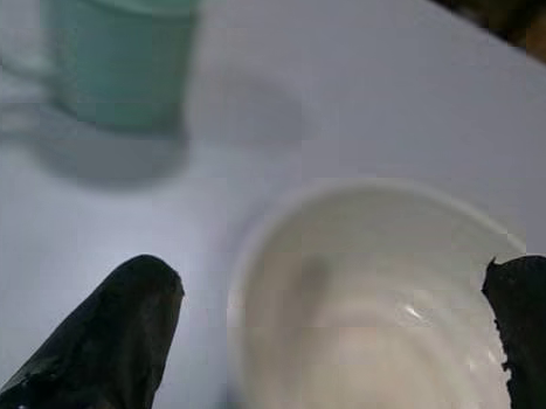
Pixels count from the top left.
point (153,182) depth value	24.0 cm
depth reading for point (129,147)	25.0 cm
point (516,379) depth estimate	8.3 cm
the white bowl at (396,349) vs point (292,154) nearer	the white bowl at (396,349)
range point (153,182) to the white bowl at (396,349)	14.2 cm
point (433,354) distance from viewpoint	21.4 cm
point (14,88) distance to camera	25.3 cm
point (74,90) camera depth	24.6 cm
